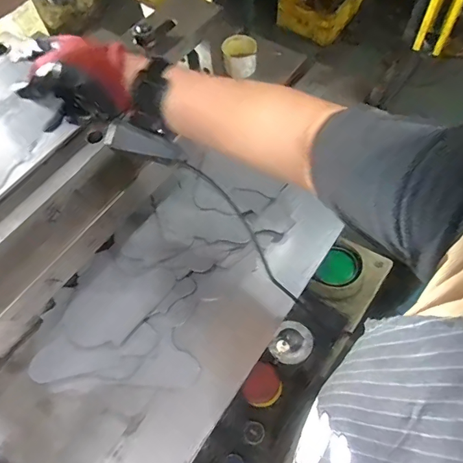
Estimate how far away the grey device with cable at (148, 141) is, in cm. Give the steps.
Edge pixels: (106, 130), (184, 156)
Actual span ≈ 8.4 cm
Span in the image = √((184 - 106)² + (156 - 130)²) = 82 px
Focal length ≈ 410 px
Depth = focal length · actual span / span in the image = 410 · 8.4 / 82 = 42.0 cm
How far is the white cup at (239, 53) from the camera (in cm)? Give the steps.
Edge pixels: (240, 33), (240, 78)
Actual span ≈ 8.6 cm
Span in the image = 78 - 33 = 45 px
Depth = focal length · actual span / span in the image = 410 · 8.6 / 45 = 78.4 cm
